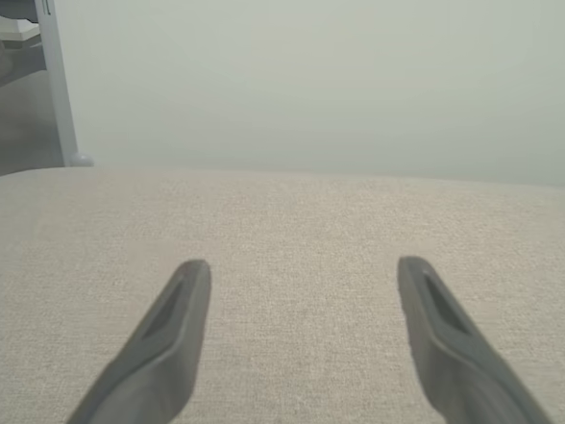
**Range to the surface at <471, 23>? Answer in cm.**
roughly 74.9 centimeters

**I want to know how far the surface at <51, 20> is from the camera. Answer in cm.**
roughly 76.3 centimeters

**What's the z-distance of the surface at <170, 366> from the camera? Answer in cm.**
roughly 7.5 centimeters

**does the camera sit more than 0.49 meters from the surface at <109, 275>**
no

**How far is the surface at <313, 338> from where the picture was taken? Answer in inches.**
roughly 11.8 inches

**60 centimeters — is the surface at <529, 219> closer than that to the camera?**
yes

